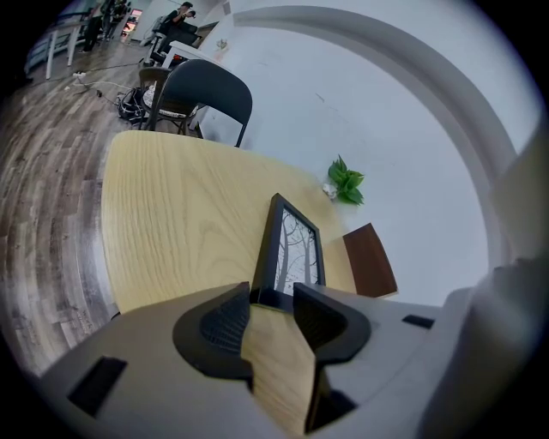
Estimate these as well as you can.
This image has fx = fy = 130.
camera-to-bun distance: Not found.
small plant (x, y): (346,180)
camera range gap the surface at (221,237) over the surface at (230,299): 3.8 centimeters.
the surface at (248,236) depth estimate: 14.2 centimeters.
